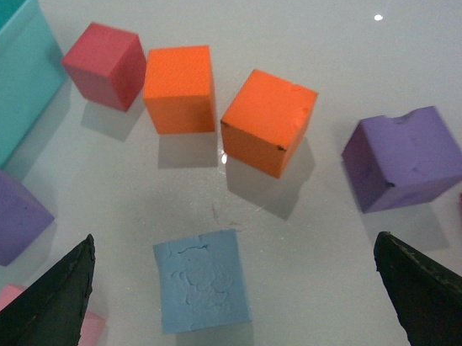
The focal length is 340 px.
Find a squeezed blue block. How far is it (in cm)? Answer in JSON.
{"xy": [201, 275], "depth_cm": 22.6}
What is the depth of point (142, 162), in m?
0.350
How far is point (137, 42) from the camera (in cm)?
34.8
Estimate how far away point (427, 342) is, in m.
0.080
